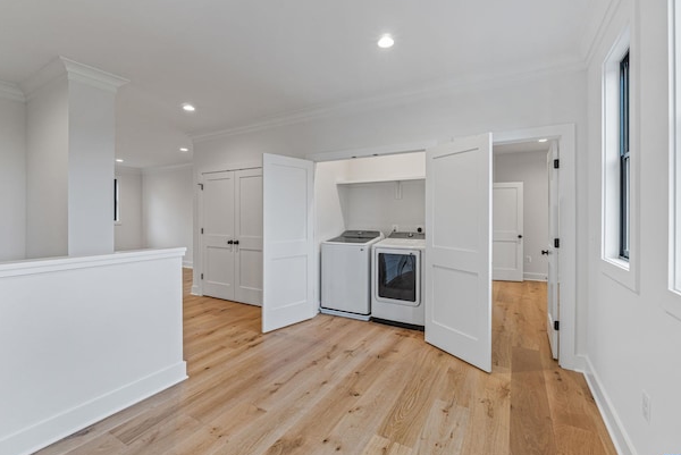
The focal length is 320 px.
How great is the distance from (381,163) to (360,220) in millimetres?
907

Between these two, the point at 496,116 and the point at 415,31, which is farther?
the point at 496,116

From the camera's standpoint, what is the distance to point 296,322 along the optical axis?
366cm

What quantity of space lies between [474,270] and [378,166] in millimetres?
2202

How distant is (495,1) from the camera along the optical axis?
1.95 meters

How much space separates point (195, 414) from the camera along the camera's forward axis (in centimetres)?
192

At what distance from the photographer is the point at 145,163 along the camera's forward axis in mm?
7549

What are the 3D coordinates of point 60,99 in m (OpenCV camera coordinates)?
(-2.51, -1.15, 2.84)

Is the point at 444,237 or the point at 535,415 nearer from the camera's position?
the point at 535,415

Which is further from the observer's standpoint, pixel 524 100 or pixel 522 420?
pixel 524 100

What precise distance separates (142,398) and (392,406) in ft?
5.41

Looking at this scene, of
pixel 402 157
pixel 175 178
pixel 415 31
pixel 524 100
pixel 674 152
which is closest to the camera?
pixel 674 152

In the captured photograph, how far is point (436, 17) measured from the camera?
2108mm

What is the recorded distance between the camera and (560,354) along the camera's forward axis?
8.47 feet

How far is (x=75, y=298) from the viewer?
71.0 inches

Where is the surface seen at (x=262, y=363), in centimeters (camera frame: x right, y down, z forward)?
(-65, 114, 262)

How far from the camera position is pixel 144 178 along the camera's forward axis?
839 centimetres

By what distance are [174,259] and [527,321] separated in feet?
12.4

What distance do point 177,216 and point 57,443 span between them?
6.78 m

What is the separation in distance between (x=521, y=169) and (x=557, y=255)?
4243 millimetres

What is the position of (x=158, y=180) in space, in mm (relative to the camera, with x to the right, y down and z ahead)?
(-4696, -1194, 8126)

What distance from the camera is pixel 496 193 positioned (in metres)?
6.26

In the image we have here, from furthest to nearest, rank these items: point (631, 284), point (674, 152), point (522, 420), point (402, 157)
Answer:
point (402, 157) → point (522, 420) → point (631, 284) → point (674, 152)
